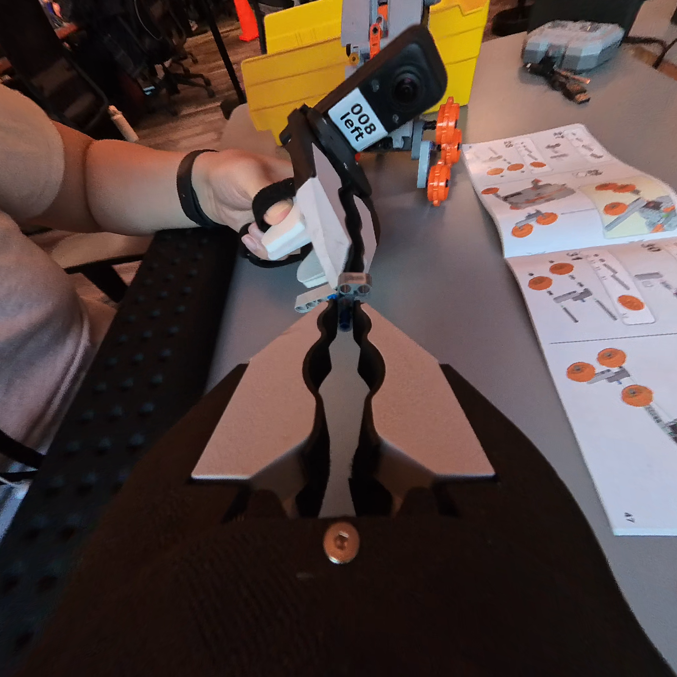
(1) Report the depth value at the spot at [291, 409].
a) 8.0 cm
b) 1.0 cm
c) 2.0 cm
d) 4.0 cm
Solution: a) 8.0 cm
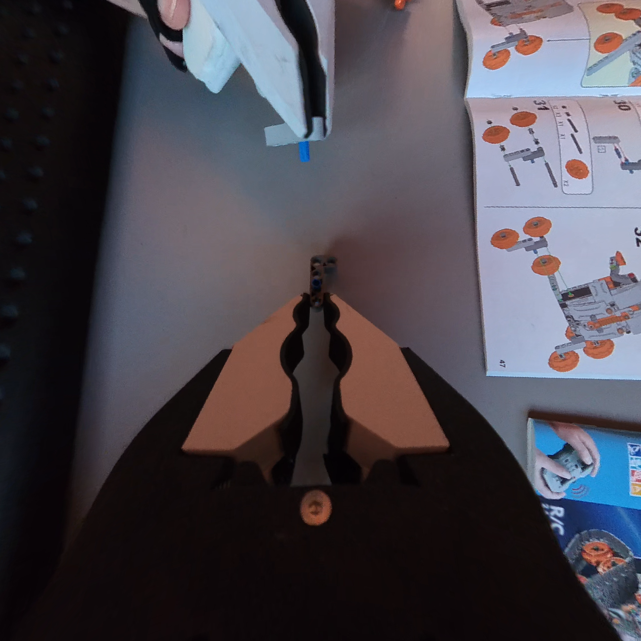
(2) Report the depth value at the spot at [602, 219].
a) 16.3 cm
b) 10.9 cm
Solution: a) 16.3 cm
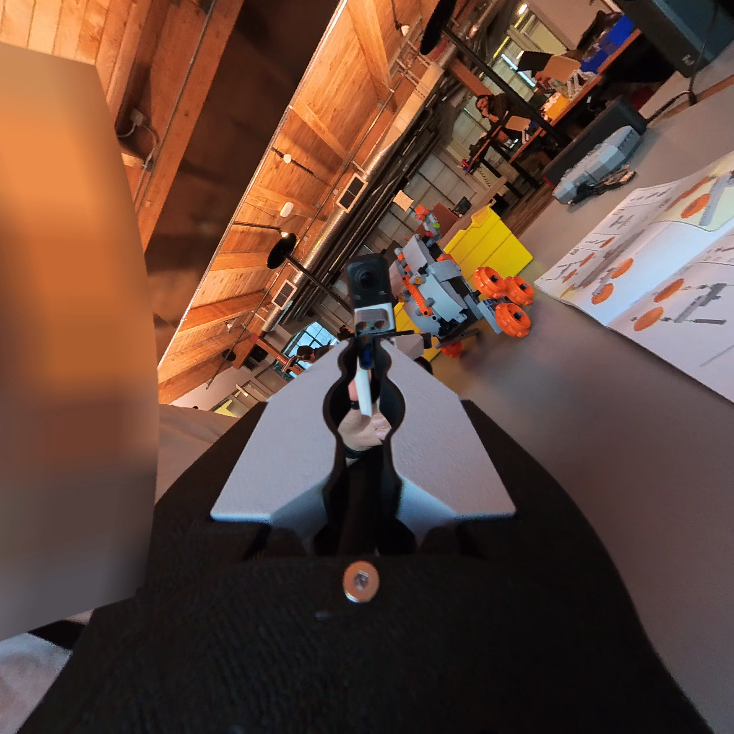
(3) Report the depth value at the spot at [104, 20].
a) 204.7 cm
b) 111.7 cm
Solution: a) 204.7 cm
